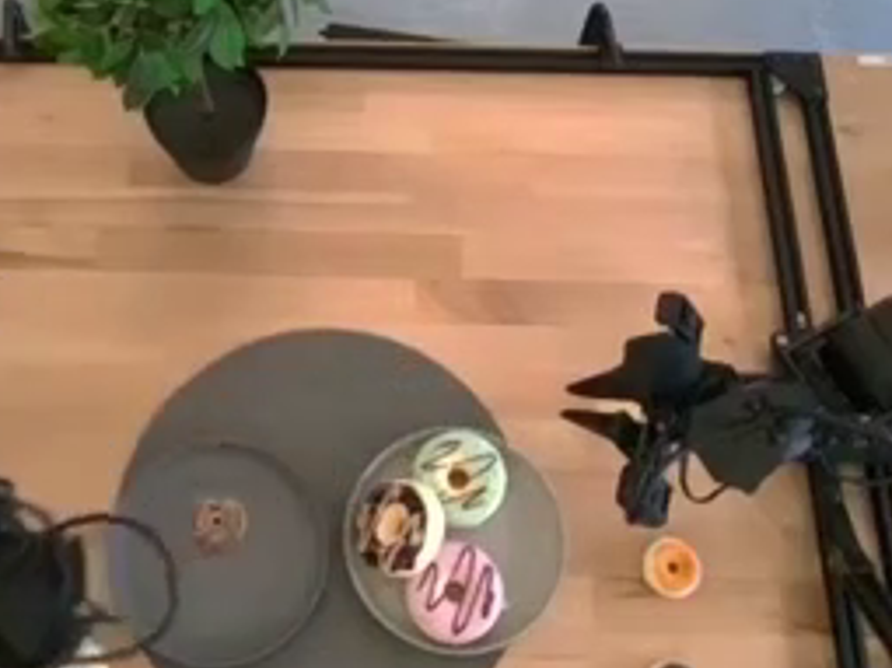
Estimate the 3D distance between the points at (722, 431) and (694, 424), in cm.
7.9
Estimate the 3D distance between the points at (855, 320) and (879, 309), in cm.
1.7
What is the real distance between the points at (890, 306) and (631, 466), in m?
0.212
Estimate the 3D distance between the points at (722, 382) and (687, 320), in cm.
7.1
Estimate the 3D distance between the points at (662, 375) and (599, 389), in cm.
11.5
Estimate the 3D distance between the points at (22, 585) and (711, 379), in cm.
51.2
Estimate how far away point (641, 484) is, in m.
0.817
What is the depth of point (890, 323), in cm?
75.1
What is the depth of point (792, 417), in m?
0.712
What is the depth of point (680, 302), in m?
0.886
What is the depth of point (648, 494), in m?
0.814
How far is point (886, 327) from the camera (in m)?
0.751
